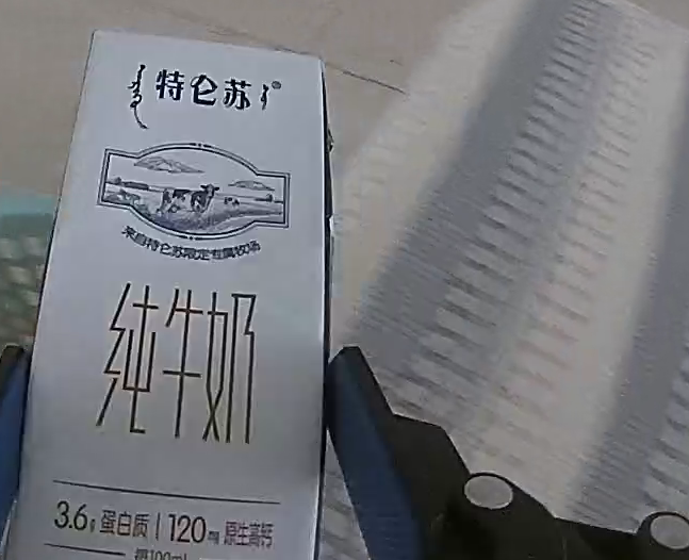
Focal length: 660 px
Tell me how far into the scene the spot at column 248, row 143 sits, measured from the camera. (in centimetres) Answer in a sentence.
Looking through the camera, the spot at column 248, row 143 is about 13.1 cm away.
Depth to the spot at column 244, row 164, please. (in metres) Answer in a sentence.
The distance between the lens and the spot at column 244, row 164 is 0.129 m.
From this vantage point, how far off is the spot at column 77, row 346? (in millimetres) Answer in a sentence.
The spot at column 77, row 346 has a depth from the camera of 106 mm.
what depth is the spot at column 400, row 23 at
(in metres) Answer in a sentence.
Along the camera's viewing axis, the spot at column 400, row 23 is 0.985 m out.
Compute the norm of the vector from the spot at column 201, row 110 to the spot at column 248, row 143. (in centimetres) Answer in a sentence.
Measured in 3D, the distance from the spot at column 201, row 110 to the spot at column 248, row 143 is 1.2 cm.
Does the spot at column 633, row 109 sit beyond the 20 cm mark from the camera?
yes
